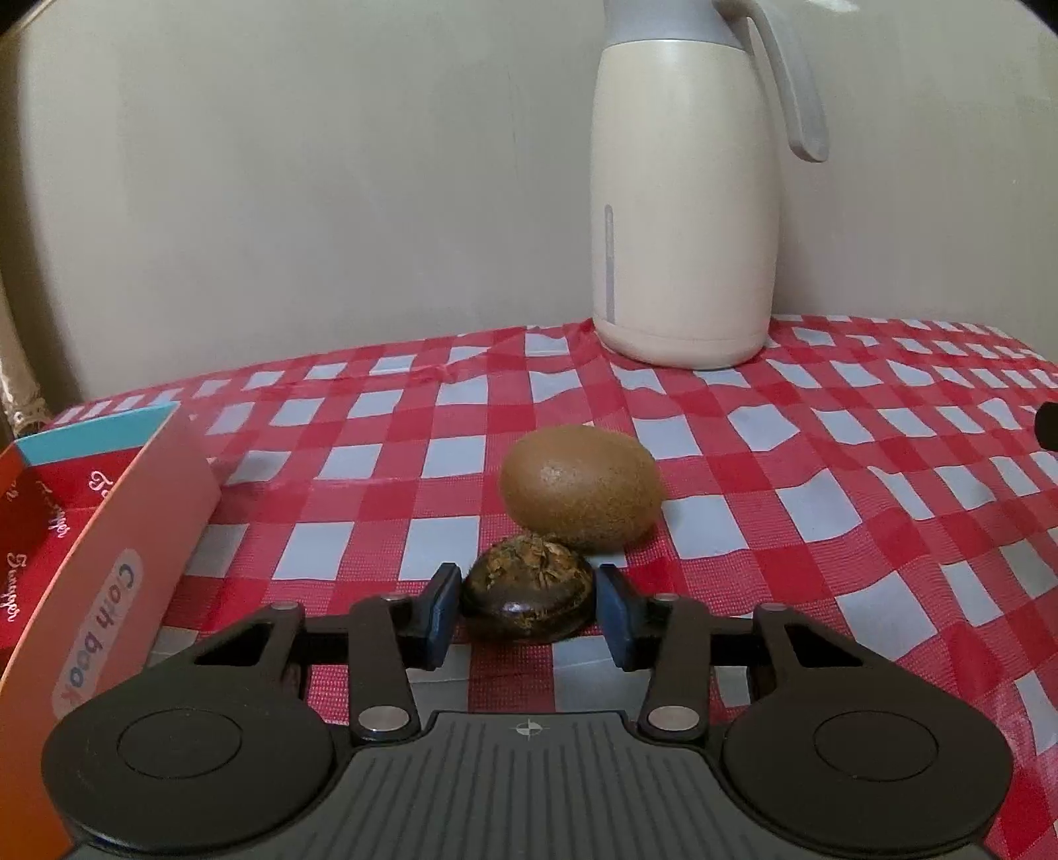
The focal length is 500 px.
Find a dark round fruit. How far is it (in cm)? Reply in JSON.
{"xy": [527, 599], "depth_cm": 14.1}
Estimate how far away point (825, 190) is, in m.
0.346
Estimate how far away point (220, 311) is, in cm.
39.4
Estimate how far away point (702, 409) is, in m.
0.261
